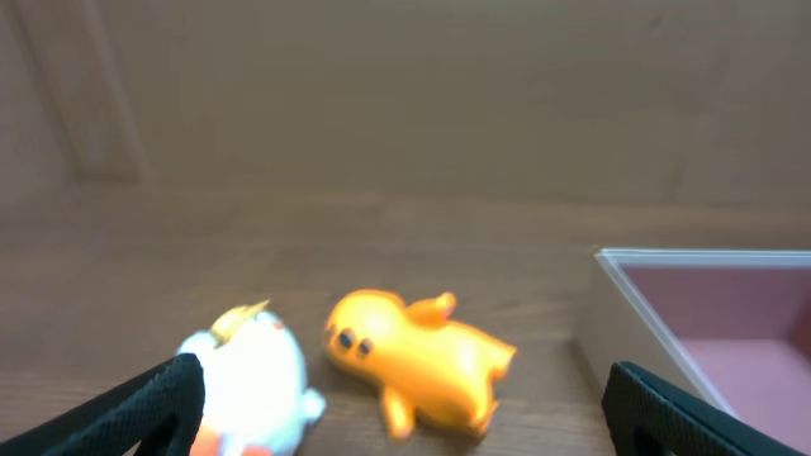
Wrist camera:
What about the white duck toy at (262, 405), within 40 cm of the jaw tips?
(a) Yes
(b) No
(a)
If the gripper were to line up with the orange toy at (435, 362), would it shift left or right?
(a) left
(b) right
(b)
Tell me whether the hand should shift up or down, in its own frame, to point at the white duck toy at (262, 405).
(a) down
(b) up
(a)
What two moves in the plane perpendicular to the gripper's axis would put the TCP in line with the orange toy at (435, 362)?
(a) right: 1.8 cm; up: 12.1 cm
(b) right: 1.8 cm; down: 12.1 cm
(b)
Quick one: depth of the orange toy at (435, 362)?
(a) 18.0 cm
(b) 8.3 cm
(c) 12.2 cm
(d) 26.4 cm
(d)
